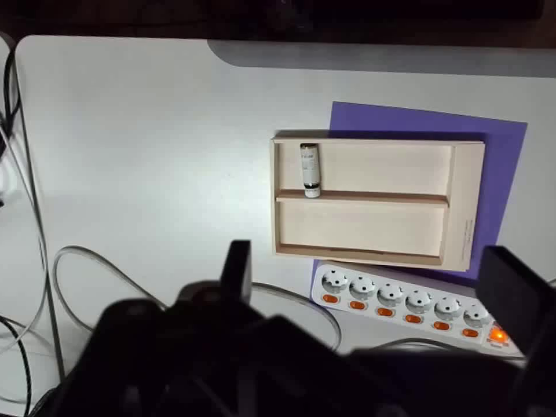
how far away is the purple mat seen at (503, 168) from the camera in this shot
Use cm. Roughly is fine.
Around 58 cm
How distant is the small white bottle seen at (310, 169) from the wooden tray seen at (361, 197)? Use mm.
Around 85 mm
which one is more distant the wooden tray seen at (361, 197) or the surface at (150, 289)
The surface at (150, 289)
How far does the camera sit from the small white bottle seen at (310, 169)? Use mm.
Around 611 mm
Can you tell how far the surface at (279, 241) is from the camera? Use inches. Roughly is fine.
Around 26 in
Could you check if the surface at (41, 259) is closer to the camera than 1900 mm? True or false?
True
